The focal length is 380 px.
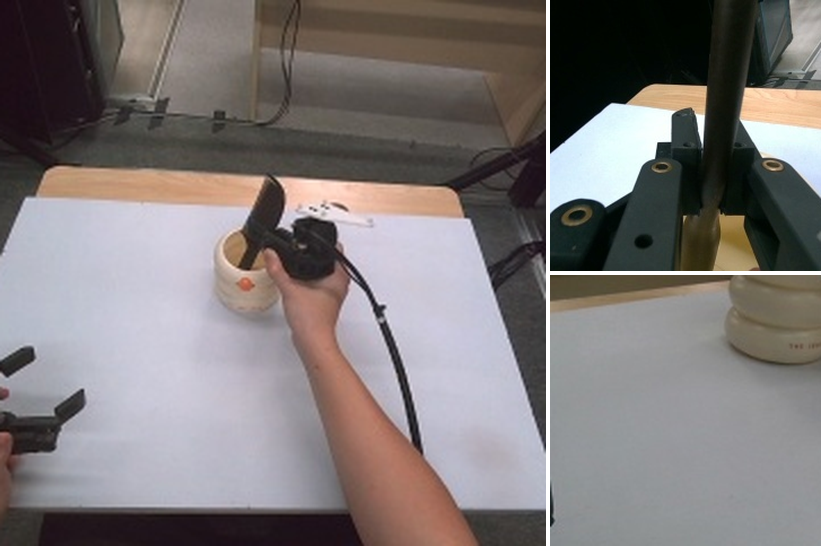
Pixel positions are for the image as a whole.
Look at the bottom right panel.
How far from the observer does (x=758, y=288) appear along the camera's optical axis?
0.312 meters

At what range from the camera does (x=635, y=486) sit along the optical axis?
0.198m

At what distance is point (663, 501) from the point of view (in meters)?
0.191

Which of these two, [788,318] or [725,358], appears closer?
[788,318]

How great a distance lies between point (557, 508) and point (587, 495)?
0.016 meters

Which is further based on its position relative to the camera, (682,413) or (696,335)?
(696,335)

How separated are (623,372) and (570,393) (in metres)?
0.048

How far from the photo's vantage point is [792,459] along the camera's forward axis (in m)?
0.225

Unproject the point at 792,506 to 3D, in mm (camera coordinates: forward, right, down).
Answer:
(192, 55, 50)

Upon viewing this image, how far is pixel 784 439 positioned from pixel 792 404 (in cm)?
4.6

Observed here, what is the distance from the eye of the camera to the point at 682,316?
425 millimetres

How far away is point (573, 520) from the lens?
0.177 metres

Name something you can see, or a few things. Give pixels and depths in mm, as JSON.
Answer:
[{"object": "cream ribbed cup", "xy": [786, 307], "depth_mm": 306}]

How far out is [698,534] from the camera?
0.572ft

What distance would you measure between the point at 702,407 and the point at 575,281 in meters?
1.400

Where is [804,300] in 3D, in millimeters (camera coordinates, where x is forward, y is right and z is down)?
(303, 94, -86)

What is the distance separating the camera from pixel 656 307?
1.462 feet

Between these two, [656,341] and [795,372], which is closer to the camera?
[795,372]
